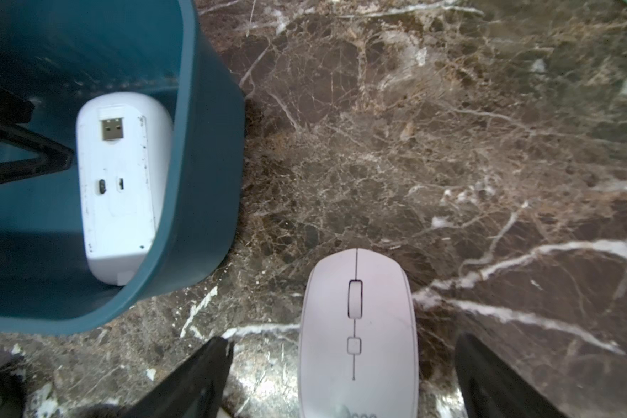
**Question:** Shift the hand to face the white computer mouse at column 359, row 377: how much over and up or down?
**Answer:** Just 0.008 m to the right and 0.021 m down.

